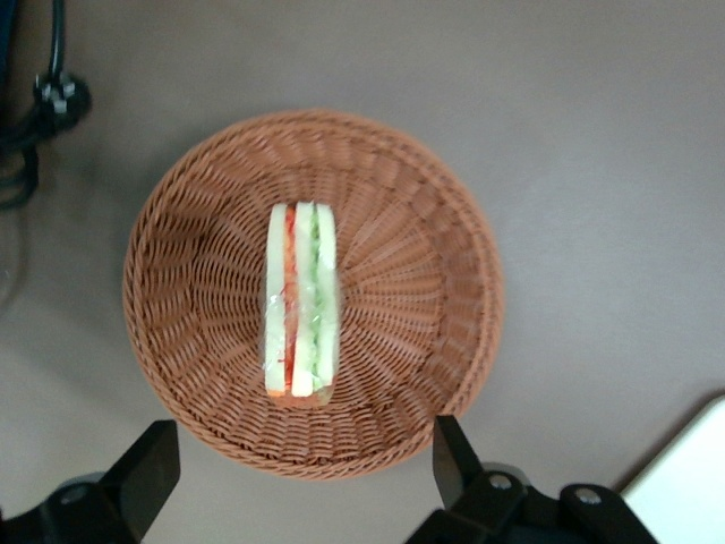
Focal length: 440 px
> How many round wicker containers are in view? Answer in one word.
One
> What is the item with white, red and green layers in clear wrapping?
It looks like a wrapped sandwich, possibly a toy one.
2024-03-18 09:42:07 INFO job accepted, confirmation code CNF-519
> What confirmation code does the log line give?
The confirmation code is CNF-519.
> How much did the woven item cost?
The photo doesn't show a price, so I can't tell what it cost.
> Tell me how far it is between the basket @ column 431, row 339 and the sandwich @ column 300, row 300. [inches]
5.5
